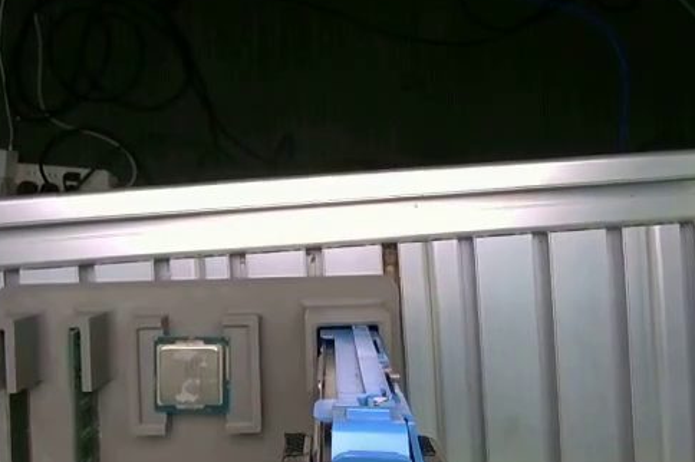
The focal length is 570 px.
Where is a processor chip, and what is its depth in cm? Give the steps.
Location: (190, 373)
Endpoints: (154, 374), (226, 374)
Apparent size = 226 - 154 = 72 px
Actual size ≈ 3.5 cm
Distance = focal length × actual size / apparent size = 570 × 3.5 / 72 = 27.7 cm
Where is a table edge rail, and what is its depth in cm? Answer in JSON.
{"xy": [332, 210], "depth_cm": 30.0}
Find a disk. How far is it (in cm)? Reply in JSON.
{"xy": [355, 369], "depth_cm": 19.1}
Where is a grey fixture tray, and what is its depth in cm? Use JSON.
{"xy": [262, 303], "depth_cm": 29.2}
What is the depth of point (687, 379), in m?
0.303
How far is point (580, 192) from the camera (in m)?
0.301
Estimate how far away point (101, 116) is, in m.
1.121
